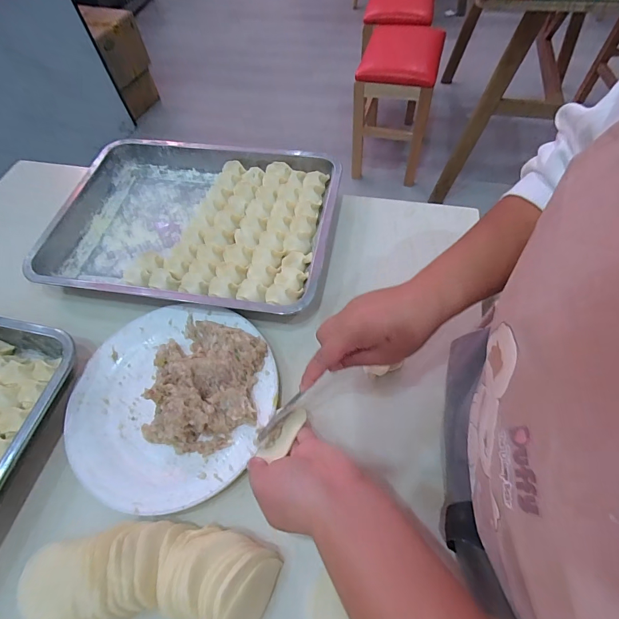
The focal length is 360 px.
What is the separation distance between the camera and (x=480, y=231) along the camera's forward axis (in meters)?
0.317

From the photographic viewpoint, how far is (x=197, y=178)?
0.596m

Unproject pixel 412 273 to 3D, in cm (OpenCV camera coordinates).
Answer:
(13.6, -4.8, 47.3)

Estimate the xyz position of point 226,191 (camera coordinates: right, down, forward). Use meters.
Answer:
(-0.125, -0.176, 0.534)

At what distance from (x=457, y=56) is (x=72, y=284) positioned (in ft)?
7.512

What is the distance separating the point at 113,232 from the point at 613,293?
1.953 feet

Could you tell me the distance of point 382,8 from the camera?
147.7 centimetres

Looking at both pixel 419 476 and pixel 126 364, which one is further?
pixel 126 364

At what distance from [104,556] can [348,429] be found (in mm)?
240

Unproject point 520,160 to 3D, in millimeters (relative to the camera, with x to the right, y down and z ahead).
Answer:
(987, -696, 1662)

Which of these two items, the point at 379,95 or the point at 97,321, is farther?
the point at 379,95

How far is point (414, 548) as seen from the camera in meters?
0.220

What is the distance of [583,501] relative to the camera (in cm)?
11.6

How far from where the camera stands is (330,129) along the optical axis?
174.7 cm

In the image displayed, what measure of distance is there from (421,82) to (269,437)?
1371 mm

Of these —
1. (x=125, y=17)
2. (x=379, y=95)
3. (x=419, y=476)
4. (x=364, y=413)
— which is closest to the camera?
(x=419, y=476)

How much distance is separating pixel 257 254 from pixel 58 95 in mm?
1695

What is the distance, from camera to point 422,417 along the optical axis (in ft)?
1.249

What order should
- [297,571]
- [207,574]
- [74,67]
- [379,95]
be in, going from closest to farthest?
1. [207,574]
2. [297,571]
3. [379,95]
4. [74,67]

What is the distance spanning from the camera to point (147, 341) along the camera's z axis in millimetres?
434

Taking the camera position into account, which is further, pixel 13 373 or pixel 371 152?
pixel 371 152

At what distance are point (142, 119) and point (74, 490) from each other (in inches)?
80.08

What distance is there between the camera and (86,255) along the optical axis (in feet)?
1.717
